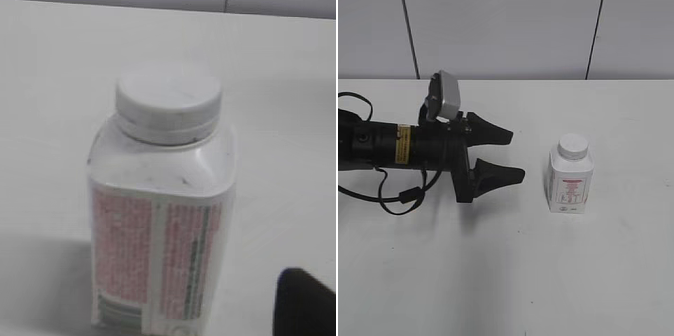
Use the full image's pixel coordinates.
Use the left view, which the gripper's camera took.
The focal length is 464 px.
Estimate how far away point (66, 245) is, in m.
0.273
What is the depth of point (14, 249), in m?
0.270
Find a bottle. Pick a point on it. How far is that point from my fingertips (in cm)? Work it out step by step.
Where the fingertips would meet: pixel (130, 290), depth ≈ 12.0 cm
Bottle: pixel (161, 230), depth ≈ 17.3 cm
Ahead = object depth − fingertip depth = 17.3 − 12.0 = 5.3 cm
Right of the fingertips ≈ 1.3 cm
Down from the fingertips ≈ -0.8 cm
Straight-line distance = √(ahead² + right² + down²) = √(5.3² + 1.3² + (-0.8)²) = 5.5 cm
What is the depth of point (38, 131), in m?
0.380
